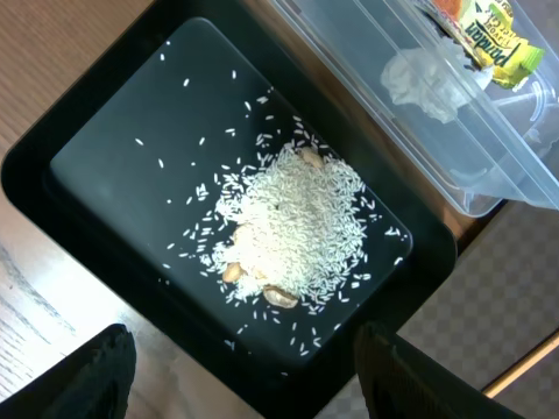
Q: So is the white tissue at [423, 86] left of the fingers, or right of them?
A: right
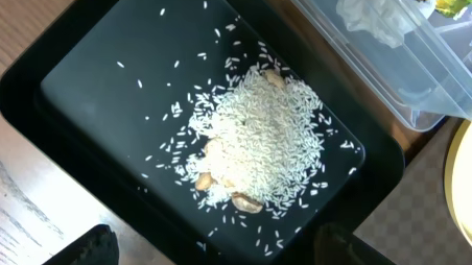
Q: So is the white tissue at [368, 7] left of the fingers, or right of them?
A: right
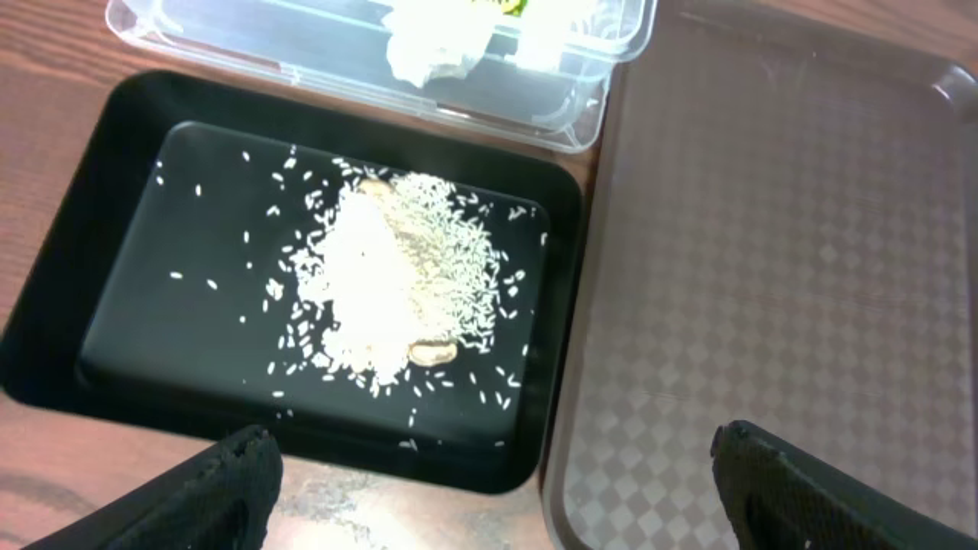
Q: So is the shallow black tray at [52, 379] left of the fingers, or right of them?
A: left
